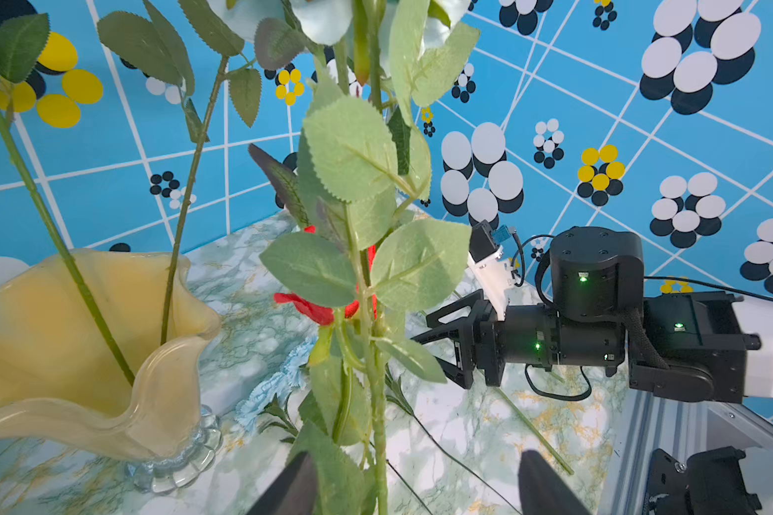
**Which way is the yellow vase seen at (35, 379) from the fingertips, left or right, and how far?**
25.8 cm left, more or less.

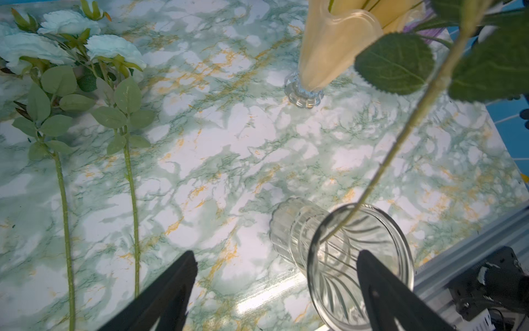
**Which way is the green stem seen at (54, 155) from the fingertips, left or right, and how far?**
35.1 cm left, more or less.

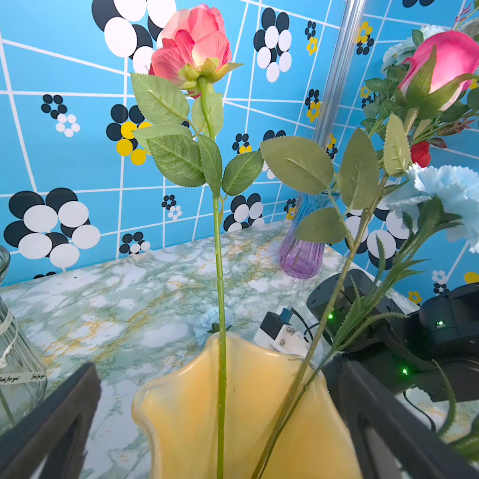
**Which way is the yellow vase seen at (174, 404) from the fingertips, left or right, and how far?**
2.8 cm left, more or less.

